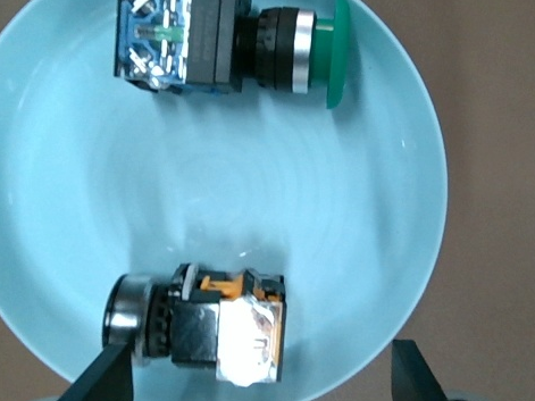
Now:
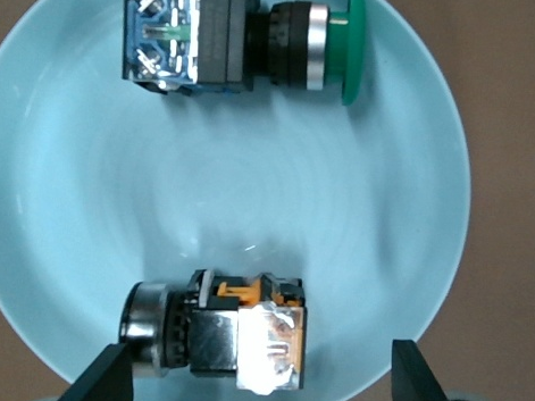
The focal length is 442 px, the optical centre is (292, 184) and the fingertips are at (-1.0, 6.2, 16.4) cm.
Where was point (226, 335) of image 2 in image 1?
[208, 328]
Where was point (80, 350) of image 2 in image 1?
[65, 340]
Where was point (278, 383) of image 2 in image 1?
[258, 375]
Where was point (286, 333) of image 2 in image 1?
[266, 327]
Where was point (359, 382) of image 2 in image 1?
[337, 376]
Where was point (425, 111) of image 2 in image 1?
[406, 117]
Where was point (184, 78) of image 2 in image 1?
[174, 78]
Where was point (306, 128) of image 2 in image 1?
[291, 129]
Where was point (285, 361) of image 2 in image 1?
[264, 354]
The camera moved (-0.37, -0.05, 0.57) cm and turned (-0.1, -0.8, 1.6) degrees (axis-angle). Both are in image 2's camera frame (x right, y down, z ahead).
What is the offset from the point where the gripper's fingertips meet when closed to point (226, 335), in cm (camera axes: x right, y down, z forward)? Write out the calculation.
Same point in image 1: (208, 328)
Lens distortion: small
With the camera's turn undone = (208, 328) rotated by (0.1, 0.8, -1.6) degrees = (218, 329)
Disparity in x = 218 − 226 = -8 px, too small to triangulate
Depth ≈ 15.9 cm
Right of the camera = (x − centre x) × depth / focal length = (226 − 292) × 15.9 / 442 = -2.4 cm
Down from the camera = (y − centre y) × depth / focal length = (335 − 184) × 15.9 / 442 = 5.4 cm
From the fingertips = (right, down, depth) − fingertips = (-2.4, 5.4, 15.9) − (-1.0, 6.2, 16.4) = (-1.4, -0.8, -0.5) cm
If I closed now, would that point be between the fingertips? yes
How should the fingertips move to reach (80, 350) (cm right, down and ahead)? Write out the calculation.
Same point in image 1: (65, 340)
Lens distortion: small
With the camera's turn undone = (65, 340) rotated by (0.1, 0.8, -1.6) degrees = (77, 344)
Disparity in y = 344 − 350 = -6 px, too small to triangulate
Depth ≈ 17.9 cm
Right of the camera = (x − centre x) × depth / focal length = (80 − 292) × 17.9 / 442 = -8.6 cm
Down from the camera = (y − centre y) × depth / focal length = (350 − 184) × 17.9 / 442 = 6.7 cm
From the fingertips = (right, down, depth) − fingertips = (-8.6, 6.7, 17.9) − (-1.0, 6.2, 16.4) = (-7.6, 0.5, 1.5) cm
If I closed now, would that point be between the fingertips? no
